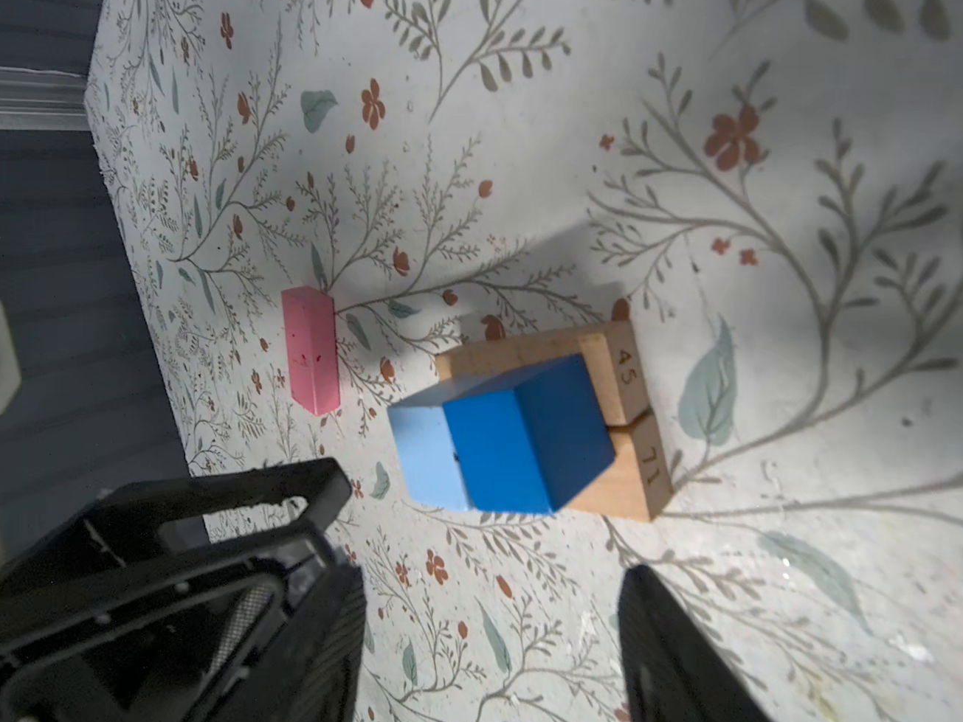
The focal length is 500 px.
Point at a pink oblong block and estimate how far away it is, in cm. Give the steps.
Position in the image: (308, 311)
Opposite edges: (306, 287), (317, 414)
Apparent span = √((317 − 306)² + (414 − 287)²) = 127 px
Real span ≈ 6.5 cm
Distance from the camera = focal length × real span ÷ apparent span = 500 × 6.5 ÷ 127 = 25.6 cm
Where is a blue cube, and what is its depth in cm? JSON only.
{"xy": [500, 440], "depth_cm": 12.4}
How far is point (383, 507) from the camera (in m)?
0.269
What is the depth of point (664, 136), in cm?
12.5
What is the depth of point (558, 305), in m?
0.159
